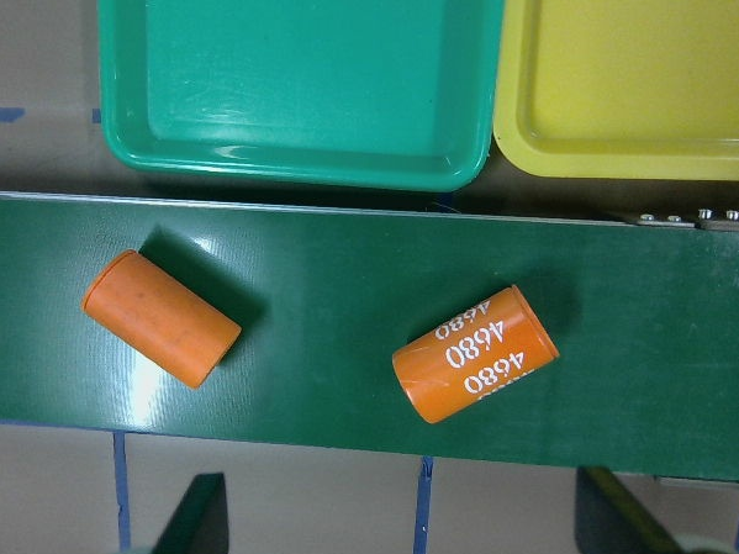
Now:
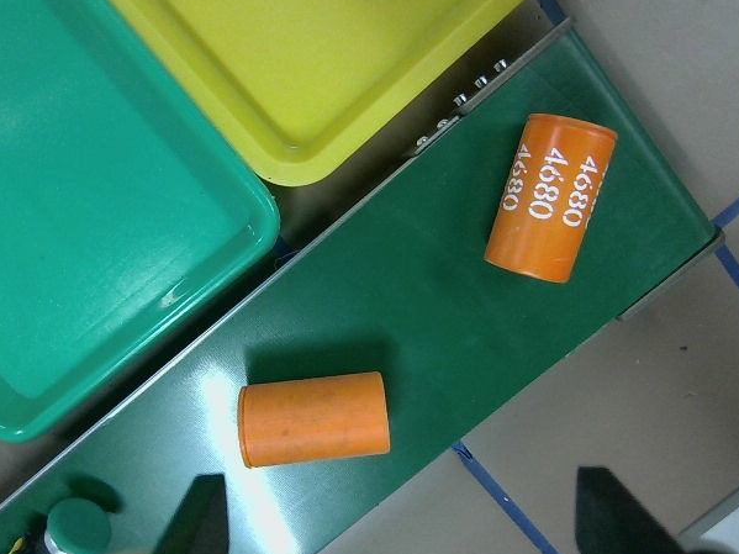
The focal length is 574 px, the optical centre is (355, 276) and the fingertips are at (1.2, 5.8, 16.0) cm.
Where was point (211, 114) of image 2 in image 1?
[504, 50]
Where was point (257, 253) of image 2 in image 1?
[431, 184]
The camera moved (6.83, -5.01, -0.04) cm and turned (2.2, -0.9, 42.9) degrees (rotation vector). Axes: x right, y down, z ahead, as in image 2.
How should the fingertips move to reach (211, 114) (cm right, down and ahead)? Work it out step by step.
Match in image 1: (504, 50)
Lens distortion: small
Corrected for the turn = (504, 50) rotated by (-2.2, 0.9, -42.9) degrees = (327, 30)
Parallax in x = 327 - 211 = 116 px
Pixels from centre = 327 - 355 = -28 px
Depth = (focal length * move right - pixels from centre * move ahead) / parallax = (574 * 6.83 - (-28) * (-0.04)) / 116 = (3920.42 - 1.12) / 116 = 3919.3 / 116 = 33.8 cm
Right of the camera = (x - centre x) * depth / focal length = (211 - 355) * 33.8 / 574 = -8.5 cm
Down from the camera = (y - centre y) * depth / focal length = (114 - 276) * 33.8 / 574 = -9.5 cm
Offset = (right, down, depth) - fingertips = (-8.5, -9.5, 33.8) - (1.2, 5.8, 16.0) = (-9.7, -15.3, 17.8) cm
Between the fingers? no
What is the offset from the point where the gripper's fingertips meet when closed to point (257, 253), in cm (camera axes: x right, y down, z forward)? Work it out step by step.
Match in image 1: (431, 184)
Lens distortion: small
Corrected for the turn = (431, 184) rotated by (-2.2, 0.9, -42.9) degrees = (364, 174)
Parallax in x = 364 - 257 = 107 px
Pixels from centre = 364 - 355 = 9 px
Depth = (focal length * move right - pixels from centre * move ahead) / parallax = (574 * 6.83 - 9 * (-0.04)) / 107 = (3920.42 - (-0.36)) / 107 = 3920.78 / 107 = 36.6 cm
Right of the camera = (x - centre x) * depth / focal length = (257 - 355) * 36.6 / 574 = -6.2 cm
Down from the camera = (y - centre y) * depth / focal length = (253 - 276) * 36.6 / 574 = -1.5 cm
Offset = (right, down, depth) - fingertips = (-6.2, -1.5, 36.6) - (1.2, 5.8, 16.0) = (-7.4, -7.3, 20.6) cm
Between the fingers? no
